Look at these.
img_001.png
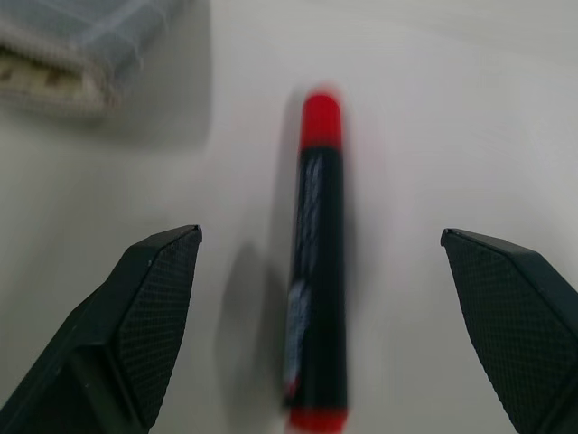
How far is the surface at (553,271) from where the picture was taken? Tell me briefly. Close to 6.8 cm.
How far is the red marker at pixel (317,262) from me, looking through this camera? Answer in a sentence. I'd estimate 11.7 cm.
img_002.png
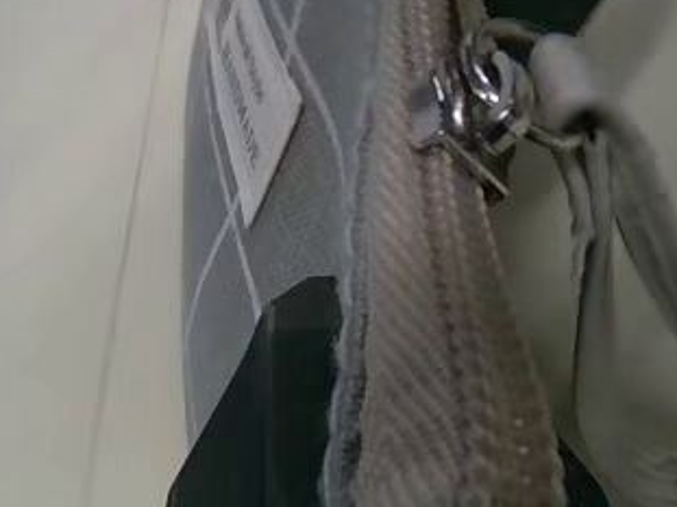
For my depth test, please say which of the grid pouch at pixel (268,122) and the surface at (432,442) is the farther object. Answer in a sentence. The grid pouch at pixel (268,122) is the more distant one.
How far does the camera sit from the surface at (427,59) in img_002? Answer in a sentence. The depth is 7.3 cm.
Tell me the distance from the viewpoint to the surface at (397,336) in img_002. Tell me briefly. Around 6.2 cm.
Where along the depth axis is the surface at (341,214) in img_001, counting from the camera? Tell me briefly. Approximately 13.1 cm.
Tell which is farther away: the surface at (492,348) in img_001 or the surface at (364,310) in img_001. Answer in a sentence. That's the surface at (364,310) in img_001.
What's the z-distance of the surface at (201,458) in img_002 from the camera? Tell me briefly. 6.6 cm or so.
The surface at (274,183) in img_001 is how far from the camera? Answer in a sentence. It's 14.8 cm away.
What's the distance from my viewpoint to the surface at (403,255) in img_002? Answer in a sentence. I'd say 6.4 cm.
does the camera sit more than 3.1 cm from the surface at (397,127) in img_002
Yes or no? yes
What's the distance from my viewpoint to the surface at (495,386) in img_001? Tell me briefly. Approximately 7.6 cm.
